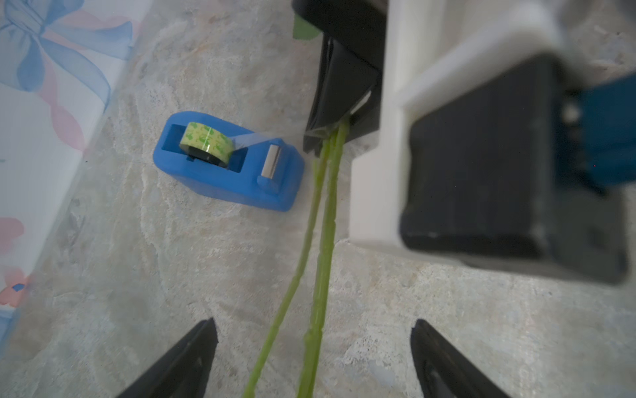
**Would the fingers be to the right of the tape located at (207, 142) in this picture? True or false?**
true

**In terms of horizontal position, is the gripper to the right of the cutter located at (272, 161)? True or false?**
true

